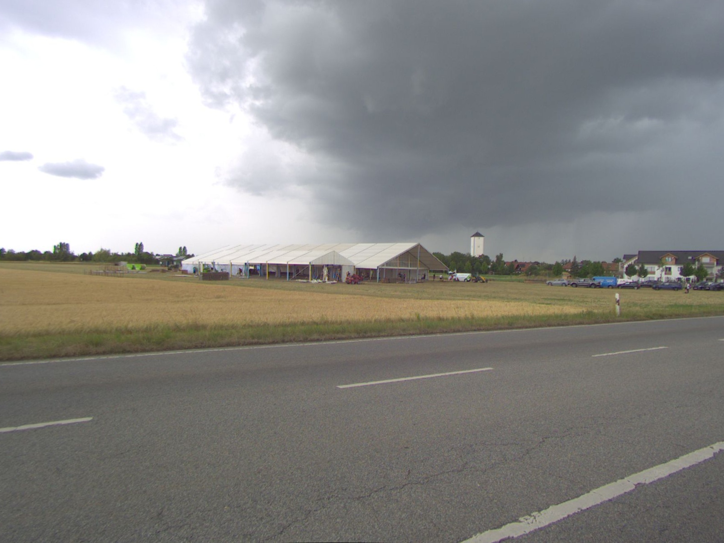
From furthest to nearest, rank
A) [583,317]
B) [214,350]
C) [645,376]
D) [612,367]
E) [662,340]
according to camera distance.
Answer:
[583,317]
[662,340]
[214,350]
[612,367]
[645,376]

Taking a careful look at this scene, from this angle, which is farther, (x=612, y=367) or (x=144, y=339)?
(x=144, y=339)

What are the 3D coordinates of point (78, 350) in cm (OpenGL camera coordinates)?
(-522, -140, -790)

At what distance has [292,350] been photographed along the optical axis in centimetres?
877

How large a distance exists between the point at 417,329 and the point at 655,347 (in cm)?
539

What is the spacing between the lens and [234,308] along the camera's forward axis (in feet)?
52.3

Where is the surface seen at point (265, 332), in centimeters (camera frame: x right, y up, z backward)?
(-223, -135, -1013)

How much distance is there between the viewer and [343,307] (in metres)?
18.4

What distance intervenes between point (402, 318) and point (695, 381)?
340 inches

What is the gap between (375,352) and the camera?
8.74m

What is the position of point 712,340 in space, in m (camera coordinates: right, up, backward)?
(8.59, -1.64, -11.41)

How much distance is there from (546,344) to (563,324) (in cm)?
508

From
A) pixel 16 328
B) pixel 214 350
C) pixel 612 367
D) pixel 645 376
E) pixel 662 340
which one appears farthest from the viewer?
pixel 662 340

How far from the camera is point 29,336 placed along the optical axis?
8.86m

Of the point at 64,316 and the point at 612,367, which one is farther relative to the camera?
the point at 64,316

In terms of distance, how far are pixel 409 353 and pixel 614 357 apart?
387cm

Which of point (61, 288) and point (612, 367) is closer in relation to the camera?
point (612, 367)

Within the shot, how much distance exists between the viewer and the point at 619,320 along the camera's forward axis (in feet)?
54.4

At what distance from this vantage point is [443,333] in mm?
11764

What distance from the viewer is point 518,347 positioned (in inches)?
380

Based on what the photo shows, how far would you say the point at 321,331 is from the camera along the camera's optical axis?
434 inches

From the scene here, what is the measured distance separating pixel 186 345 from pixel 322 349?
2.77m

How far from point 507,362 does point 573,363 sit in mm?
1149
